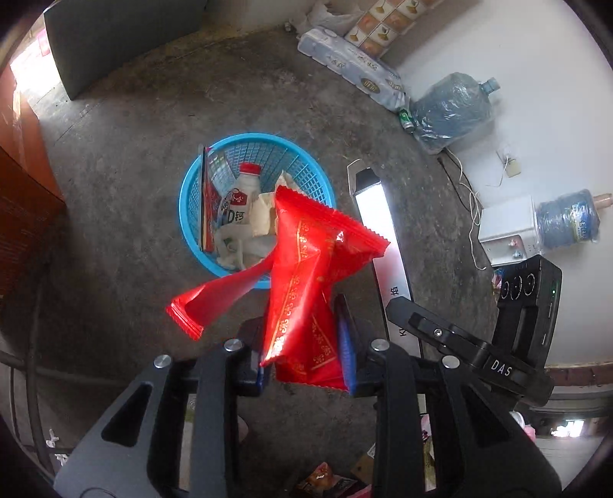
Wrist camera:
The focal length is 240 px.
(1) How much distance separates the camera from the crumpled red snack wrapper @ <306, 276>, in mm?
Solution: approx. 89 mm
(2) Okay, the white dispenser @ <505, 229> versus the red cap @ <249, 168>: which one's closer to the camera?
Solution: the red cap
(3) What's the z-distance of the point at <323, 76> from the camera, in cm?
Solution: approx. 75.4 cm
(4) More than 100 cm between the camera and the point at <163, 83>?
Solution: nope
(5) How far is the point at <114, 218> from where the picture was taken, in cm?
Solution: approx. 41.0 cm
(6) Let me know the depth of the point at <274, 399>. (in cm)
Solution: approx. 50.4 cm
